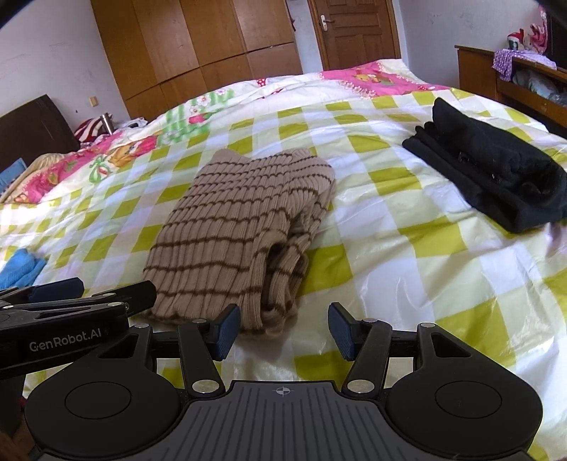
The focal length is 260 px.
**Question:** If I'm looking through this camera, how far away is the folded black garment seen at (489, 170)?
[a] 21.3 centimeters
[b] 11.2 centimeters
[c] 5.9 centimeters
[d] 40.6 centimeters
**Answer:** a

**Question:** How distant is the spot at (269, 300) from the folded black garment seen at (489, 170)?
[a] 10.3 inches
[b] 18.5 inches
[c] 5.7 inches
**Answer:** a

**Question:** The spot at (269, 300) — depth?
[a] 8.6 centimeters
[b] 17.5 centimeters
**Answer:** b

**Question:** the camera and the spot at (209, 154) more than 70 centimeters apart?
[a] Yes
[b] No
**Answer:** b

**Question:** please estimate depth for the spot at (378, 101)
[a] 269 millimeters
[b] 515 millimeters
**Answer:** b

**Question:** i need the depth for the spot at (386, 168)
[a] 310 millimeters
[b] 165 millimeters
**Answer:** a

